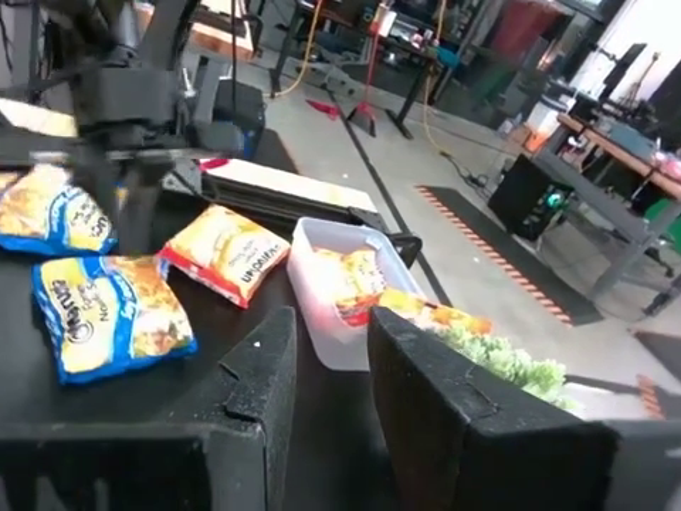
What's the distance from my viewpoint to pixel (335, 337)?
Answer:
44 centimetres
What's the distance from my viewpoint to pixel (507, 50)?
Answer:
486 centimetres
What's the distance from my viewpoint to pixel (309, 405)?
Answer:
41 centimetres
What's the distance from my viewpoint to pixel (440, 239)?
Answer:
292 centimetres
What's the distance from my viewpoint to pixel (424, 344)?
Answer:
9 centimetres
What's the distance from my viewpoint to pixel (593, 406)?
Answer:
213 centimetres
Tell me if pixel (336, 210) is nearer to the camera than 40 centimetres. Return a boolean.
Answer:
False
